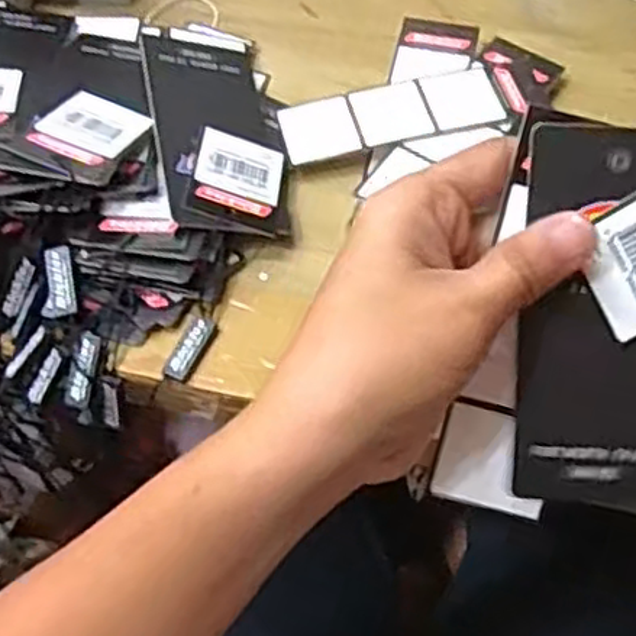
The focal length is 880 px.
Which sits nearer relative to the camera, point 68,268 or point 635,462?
point 635,462

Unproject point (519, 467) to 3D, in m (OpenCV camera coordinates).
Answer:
(0.061, 0.045, 0.258)

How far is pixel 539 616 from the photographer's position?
1.550 ft

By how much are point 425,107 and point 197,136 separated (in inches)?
3.99

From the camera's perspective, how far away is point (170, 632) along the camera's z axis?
25.0 centimetres

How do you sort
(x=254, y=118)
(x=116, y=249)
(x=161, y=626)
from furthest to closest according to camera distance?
(x=254, y=118) → (x=116, y=249) → (x=161, y=626)

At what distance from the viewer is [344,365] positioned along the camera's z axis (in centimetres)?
22.0

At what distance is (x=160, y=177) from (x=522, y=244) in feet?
0.570

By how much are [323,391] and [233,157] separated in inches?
7.07

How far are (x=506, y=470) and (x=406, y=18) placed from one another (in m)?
0.268

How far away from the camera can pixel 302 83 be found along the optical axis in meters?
0.425

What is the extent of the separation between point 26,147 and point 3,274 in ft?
0.163

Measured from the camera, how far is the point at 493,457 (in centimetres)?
26.1

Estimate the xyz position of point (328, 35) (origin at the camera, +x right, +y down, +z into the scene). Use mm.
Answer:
(7, -139, 440)

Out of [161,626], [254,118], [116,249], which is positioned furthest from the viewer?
[254,118]

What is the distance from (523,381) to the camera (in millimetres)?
255

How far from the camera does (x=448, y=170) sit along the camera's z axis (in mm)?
241

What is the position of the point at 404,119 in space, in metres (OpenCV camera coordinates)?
(0.040, -0.087, 0.389)

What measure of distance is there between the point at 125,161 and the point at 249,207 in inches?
2.02

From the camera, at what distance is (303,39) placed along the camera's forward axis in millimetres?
439

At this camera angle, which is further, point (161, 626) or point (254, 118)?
point (254, 118)

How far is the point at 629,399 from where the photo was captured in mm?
251
